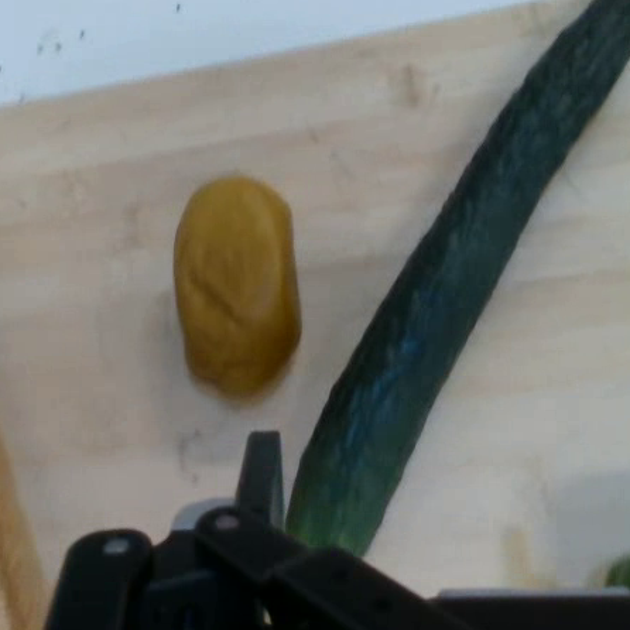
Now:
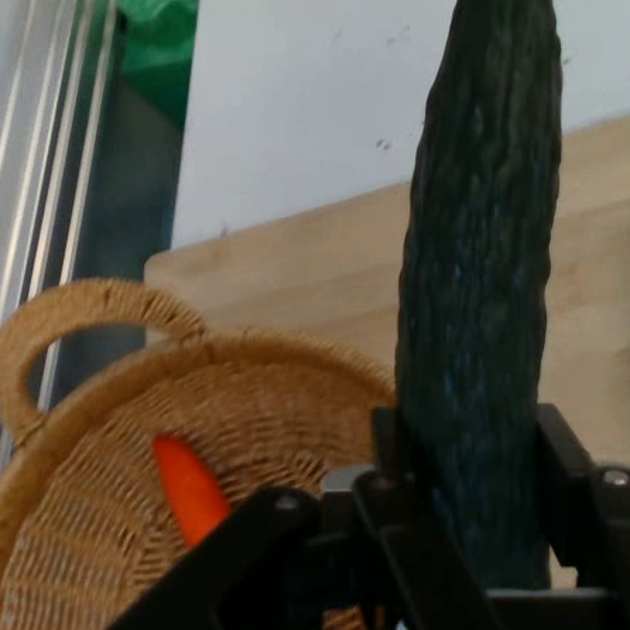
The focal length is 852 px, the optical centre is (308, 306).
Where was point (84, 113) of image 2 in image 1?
out of view
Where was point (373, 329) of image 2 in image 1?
out of view
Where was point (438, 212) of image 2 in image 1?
moved
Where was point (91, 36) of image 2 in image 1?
out of view
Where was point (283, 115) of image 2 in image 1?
out of view
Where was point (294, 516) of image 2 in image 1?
on the gripper
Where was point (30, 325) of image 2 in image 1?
out of view
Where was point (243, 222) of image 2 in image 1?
out of view
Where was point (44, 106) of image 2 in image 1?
out of view
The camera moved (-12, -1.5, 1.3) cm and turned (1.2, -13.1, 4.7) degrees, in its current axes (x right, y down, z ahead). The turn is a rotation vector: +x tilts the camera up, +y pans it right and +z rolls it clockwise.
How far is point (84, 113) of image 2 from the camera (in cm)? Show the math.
Match in image 1: out of view, so can't triangulate
Depth by eye ≈ 64.5 cm
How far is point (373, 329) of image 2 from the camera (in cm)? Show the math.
Match in image 1: out of view, so can't triangulate
Depth by eye ≈ 44.8 cm
